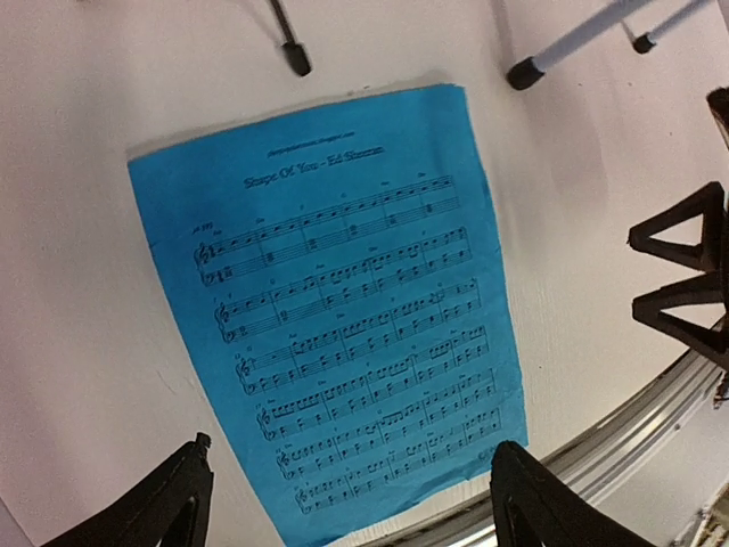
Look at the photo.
From where the picture was taken, the sheet @ 342,308 is about 0.237 meters away.
The point at 525,509 is at a depth of 0.071 meters.
The estimated depth of the point at 232,237 from the camera is 0.215 meters.
Comparing the point at 507,212 with the point at 541,494, the object at greater depth is the point at 507,212.
